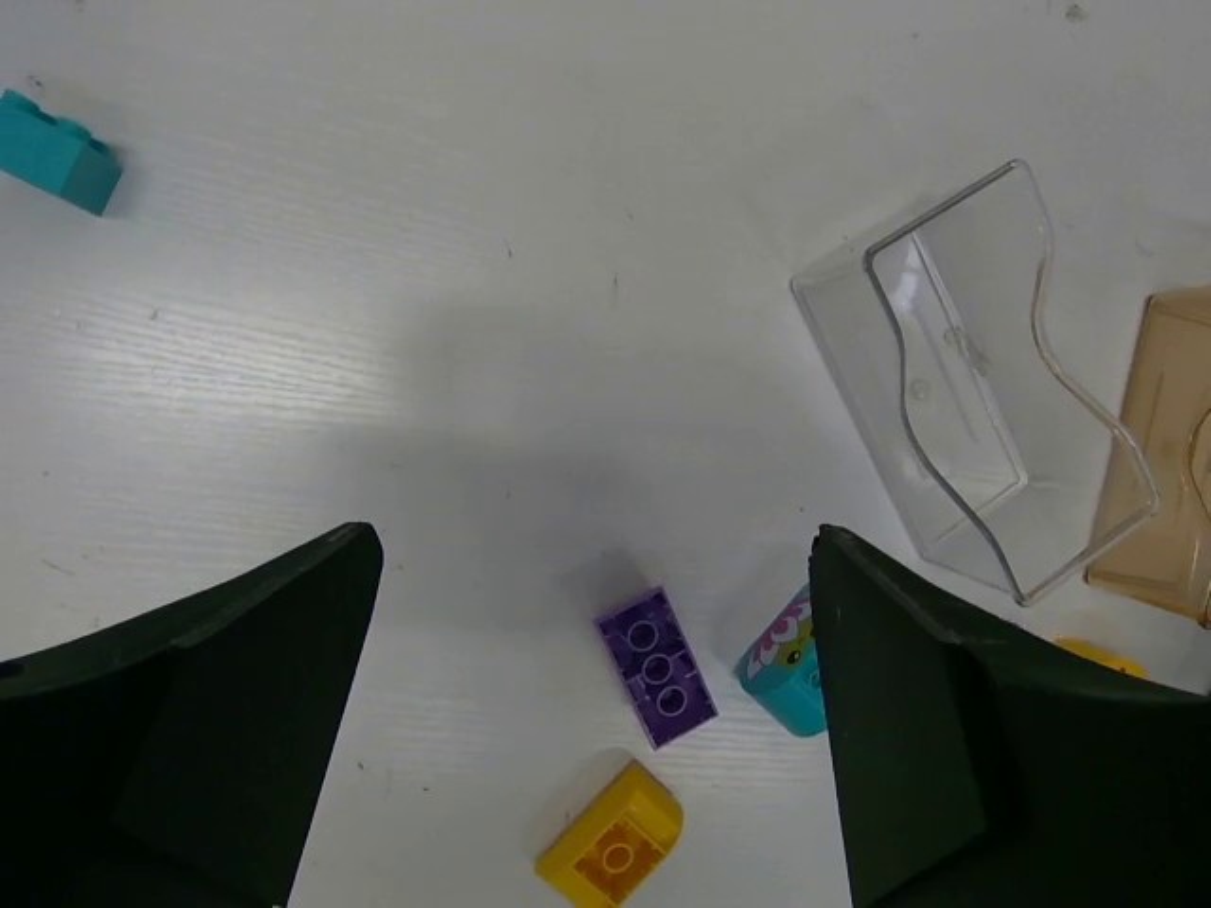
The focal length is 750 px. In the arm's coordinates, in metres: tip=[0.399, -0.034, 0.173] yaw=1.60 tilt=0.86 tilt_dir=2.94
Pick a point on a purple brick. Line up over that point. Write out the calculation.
Purple brick: at (666, 685)
Going straight down, the gripper lands at: (490, 481)
Gap right in the image ≈ 0.071 m
Gap up in the image ≈ -0.085 m
Image right, in the arm's axes = (cos(yaw), sin(yaw)) = (cos(1.60), sin(1.60)) = (-0.029, 1.000)
Image up, in the arm's axes = (-sin(yaw), cos(yaw)) = (-1.000, -0.029)
Move = gap right * image right + gap up * image up = 0.071 * (-0.029, 1.000) + (-0.085) * (-1.000, -0.029) = (0.083, 0.073) m
Target = tip + move = (0.399, -0.034) + (0.083, 0.073) = (0.482, 0.039) m
Distance to move = sqrt(0.083^2 + 0.073^2) = 0.111 m
Lined up to begin with (within 0.02 m)? 0.111 >= 0.02, so no
